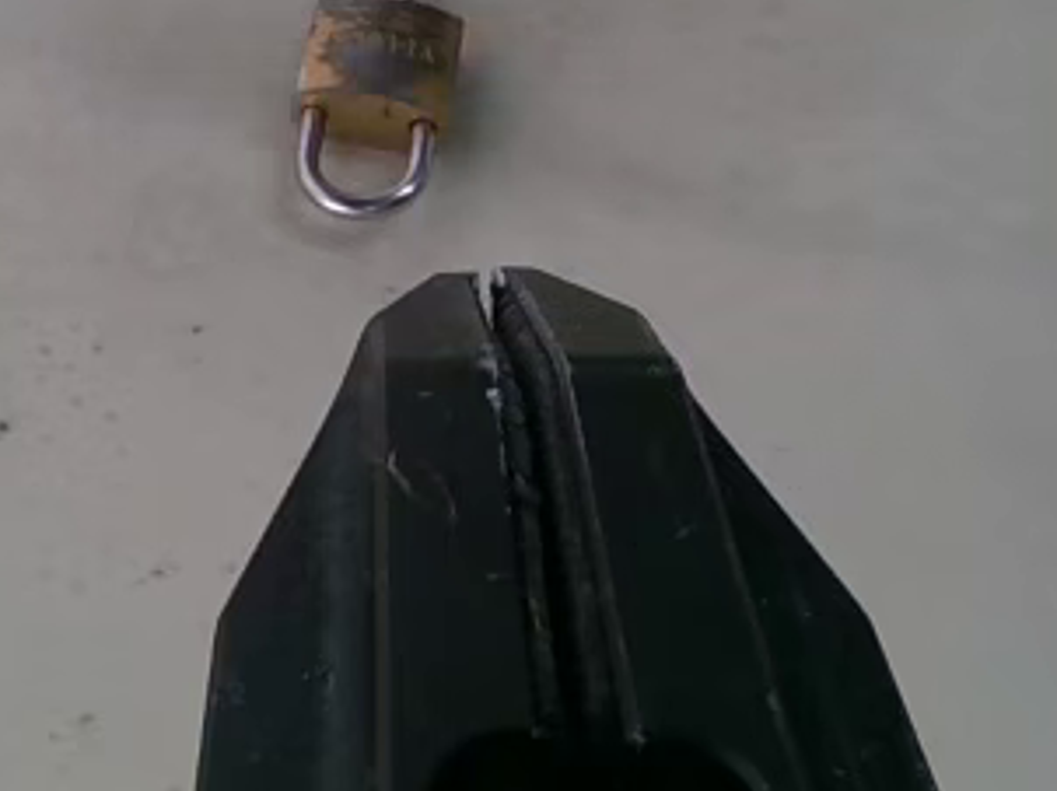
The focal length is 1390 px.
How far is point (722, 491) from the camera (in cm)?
7.1
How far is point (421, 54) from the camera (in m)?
0.21
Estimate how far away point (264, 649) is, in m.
0.07
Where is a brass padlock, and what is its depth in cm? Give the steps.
Position in the image: (376, 82)
Edges: (299, 75), (451, 100)
Span in the image = √((451 − 299)² + (100 − 75)²) = 154 px
Actual span ≈ 2.3 cm
Depth = focal length × actual span ÷ span in the image = 1390 × 2.3 ÷ 154 = 20.8 cm
